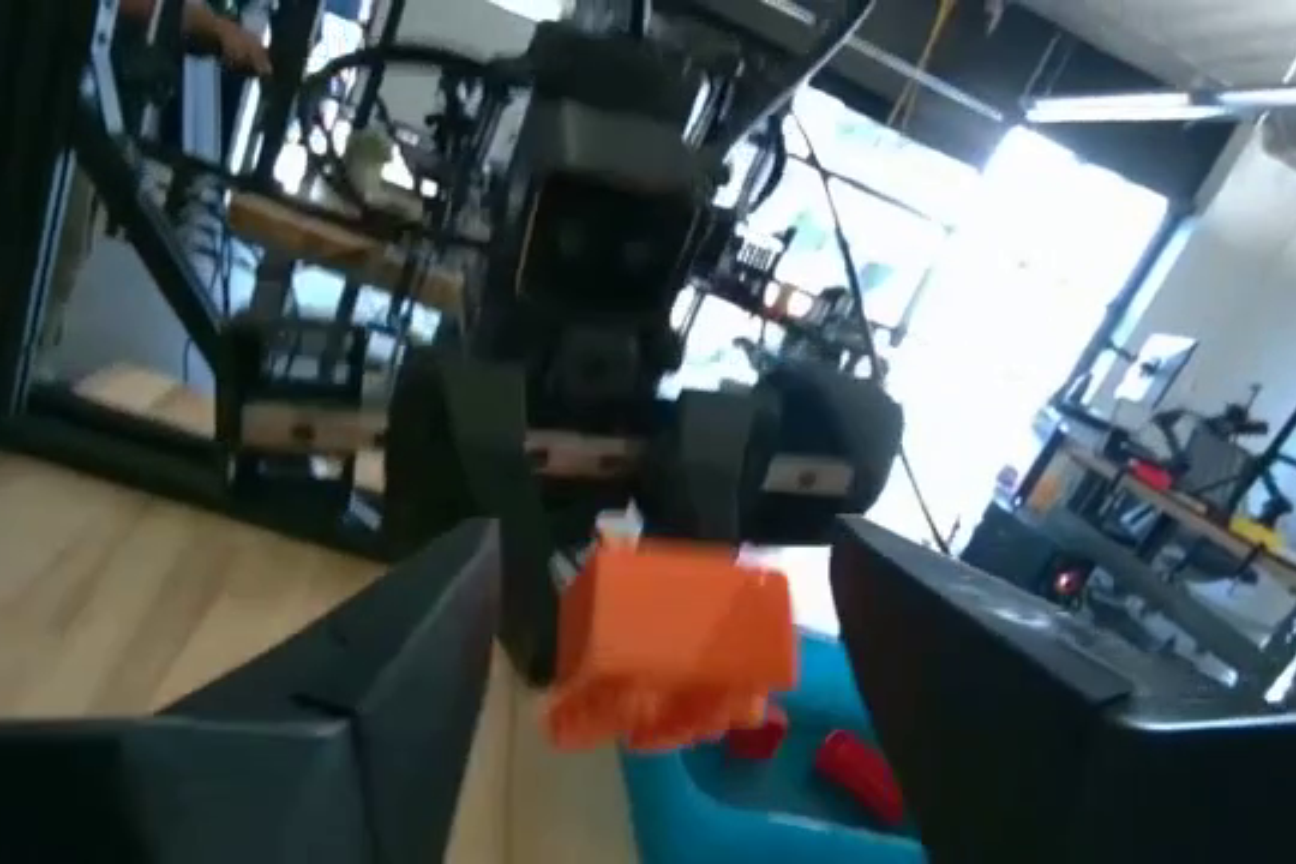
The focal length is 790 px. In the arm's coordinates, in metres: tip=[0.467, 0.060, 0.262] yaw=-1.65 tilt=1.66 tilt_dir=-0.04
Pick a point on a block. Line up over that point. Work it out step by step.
Block: at (673, 637)
Where the gripper would land: (654, 625)
Offset right in the image ≈ 0.003 m
Offset up in the image ≈ 0.000 m
Image right, in the arm's axes = (cos(yaw), sin(yaw)) = (cos(-1.65), sin(-1.65)) = (-0.079, -0.997)
Image up, in the arm's axes = (-sin(yaw), cos(yaw)) = (0.997, -0.079)
Move = offset right * image right + offset up * image up = 0.003 * (-0.079, -0.997) + 0.000 * (0.997, -0.079) = (0.000, -0.003) m
New position = tip + move = (0.467, 0.060) + (0.000, -0.003) = (0.467, 0.057) m
Distance to move = sqrt(0.000^2 + (-0.003)^2) = 0.003 m
Already lined up (within 0.02 m)? 0.003 < 0.02, so yes
